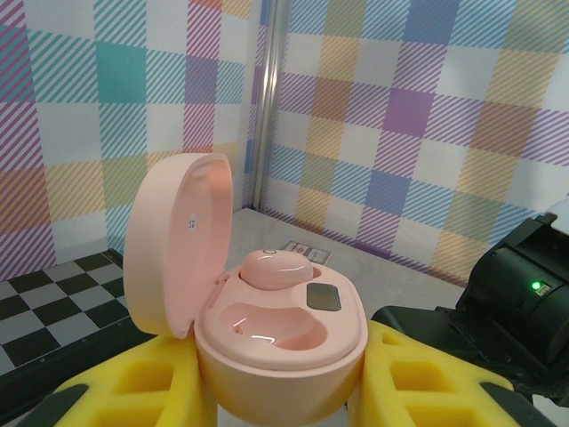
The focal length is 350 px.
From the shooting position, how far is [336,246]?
0.766m

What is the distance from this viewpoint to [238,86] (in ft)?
2.615

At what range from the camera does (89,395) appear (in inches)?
2.21

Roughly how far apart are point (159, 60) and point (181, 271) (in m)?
0.623

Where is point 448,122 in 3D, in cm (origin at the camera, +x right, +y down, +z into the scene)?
(33.5, -18.3, 68.7)

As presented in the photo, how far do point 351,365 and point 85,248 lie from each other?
0.622m

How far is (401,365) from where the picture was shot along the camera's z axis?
66 millimetres

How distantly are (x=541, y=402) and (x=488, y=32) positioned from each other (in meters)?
0.591

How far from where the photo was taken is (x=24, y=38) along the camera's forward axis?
43.3 centimetres

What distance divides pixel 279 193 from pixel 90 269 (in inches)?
21.42

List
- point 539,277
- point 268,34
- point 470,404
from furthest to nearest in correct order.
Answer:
point 268,34 → point 539,277 → point 470,404

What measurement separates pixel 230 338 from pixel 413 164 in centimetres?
74.6

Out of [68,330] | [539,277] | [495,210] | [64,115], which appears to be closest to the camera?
[539,277]

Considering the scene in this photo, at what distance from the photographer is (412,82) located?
70.3cm

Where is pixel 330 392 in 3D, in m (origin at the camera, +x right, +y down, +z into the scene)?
(0.010, 0.034, 0.066)

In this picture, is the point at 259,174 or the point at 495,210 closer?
the point at 495,210

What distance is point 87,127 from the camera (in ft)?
1.740

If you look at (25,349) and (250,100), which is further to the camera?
(250,100)

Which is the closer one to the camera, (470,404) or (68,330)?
(470,404)

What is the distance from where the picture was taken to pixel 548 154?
0.614 metres

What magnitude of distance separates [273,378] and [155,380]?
24 millimetres

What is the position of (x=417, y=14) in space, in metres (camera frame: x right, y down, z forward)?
(0.267, -0.388, 0.670)

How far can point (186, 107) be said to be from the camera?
68.4 cm
